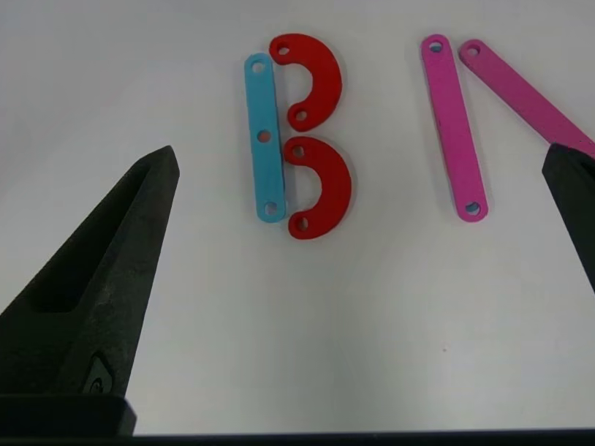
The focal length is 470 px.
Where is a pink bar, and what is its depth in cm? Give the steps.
Position in the image: (459, 152)
Endpoints: (431, 35), (475, 221)
Span in pixels = sqrt((475 - 431)^2 + (221 - 35)^2) = 191 px
Real span ≈ 13.2 cm
Depth = focal length * real span / span in pixels = 470 * 13.2 / 191 = 32.5 cm
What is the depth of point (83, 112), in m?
0.365
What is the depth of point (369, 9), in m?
0.345
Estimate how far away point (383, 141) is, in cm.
33.1
